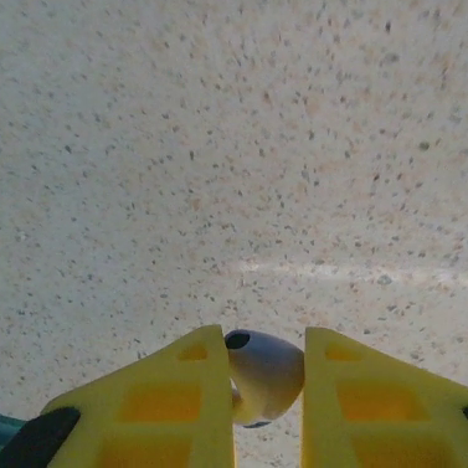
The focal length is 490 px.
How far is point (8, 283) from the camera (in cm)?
30.2
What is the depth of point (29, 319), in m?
0.305
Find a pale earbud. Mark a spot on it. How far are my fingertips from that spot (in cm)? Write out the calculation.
Where the fingertips would meet: at (268, 355), depth ≈ 9.3 cm
Pale earbud: at (268, 375), depth ≈ 8.0 cm
Ahead = object depth - fingertip depth = 8.0 - 9.3 = -1.3 cm
Right of the fingertips ≈ 0.0 cm
Down from the fingertips ≈ -0.1 cm
Total distance = √(ahead² + right² + down²) = √((-1.3)² + 0.0² + (-0.1)²) = 1.3 cm
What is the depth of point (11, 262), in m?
0.295
